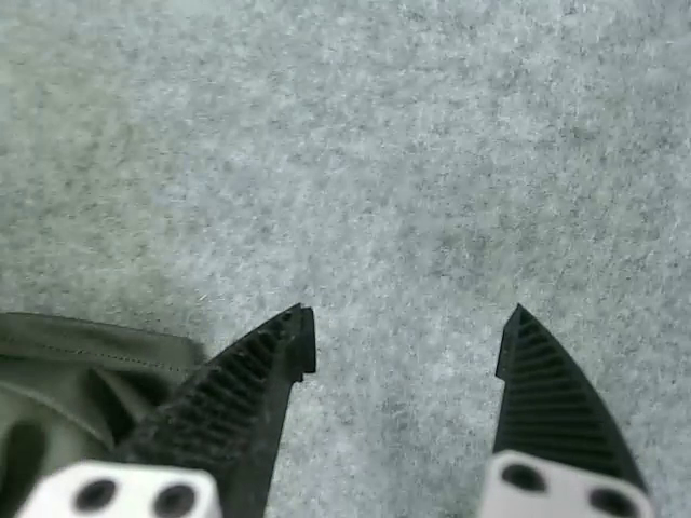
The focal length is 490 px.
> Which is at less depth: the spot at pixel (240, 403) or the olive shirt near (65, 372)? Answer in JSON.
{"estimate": "spot at pixel (240, 403)"}
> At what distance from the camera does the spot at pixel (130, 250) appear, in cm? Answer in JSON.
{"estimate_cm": 18.0}
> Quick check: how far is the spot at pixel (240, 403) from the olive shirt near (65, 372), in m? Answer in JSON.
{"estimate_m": 0.099}
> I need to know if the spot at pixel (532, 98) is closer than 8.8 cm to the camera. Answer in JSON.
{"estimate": false}
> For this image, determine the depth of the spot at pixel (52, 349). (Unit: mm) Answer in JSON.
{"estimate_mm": 177}
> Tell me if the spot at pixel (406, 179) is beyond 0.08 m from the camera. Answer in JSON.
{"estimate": true}
